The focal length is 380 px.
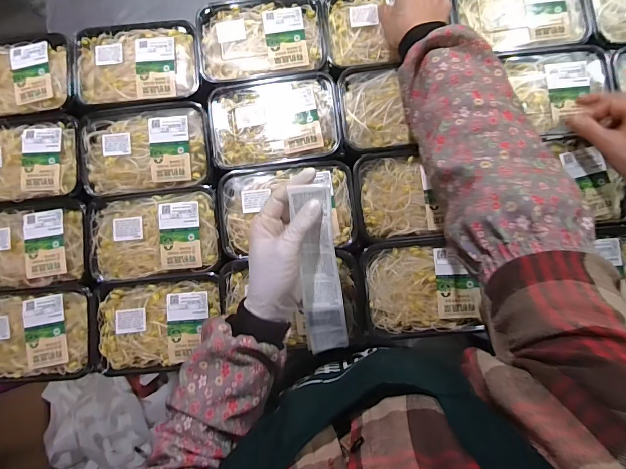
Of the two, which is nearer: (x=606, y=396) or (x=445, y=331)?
(x=606, y=396)

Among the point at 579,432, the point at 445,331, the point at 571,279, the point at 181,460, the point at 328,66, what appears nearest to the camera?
the point at 579,432

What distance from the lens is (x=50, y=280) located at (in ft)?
1.70

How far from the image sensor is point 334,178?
518mm

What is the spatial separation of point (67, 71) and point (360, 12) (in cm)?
43.1

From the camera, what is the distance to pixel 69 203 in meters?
0.53

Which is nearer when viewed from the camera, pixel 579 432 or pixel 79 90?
pixel 579 432

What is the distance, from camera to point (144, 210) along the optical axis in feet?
1.70

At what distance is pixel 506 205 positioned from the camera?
30.9 cm

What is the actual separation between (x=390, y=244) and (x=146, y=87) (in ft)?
1.34

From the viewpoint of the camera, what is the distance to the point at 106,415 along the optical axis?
1.28 metres

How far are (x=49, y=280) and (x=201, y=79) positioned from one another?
0.35 metres

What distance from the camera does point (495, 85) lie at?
0.38m

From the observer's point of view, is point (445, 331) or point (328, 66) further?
point (328, 66)

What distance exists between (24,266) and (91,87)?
26.7 cm

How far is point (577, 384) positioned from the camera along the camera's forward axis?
0.22 meters

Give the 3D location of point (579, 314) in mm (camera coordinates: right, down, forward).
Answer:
(175, 52, 249)

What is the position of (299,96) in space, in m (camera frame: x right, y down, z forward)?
(-0.018, -0.191, 0.527)

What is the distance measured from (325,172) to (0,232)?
45.4 centimetres

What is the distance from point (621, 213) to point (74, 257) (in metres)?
0.74

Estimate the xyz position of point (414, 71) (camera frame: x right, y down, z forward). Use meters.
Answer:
(0.118, -0.188, 0.440)

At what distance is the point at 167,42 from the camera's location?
0.55 metres

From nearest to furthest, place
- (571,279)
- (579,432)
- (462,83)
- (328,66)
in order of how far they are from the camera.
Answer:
(579,432) → (571,279) → (462,83) → (328,66)
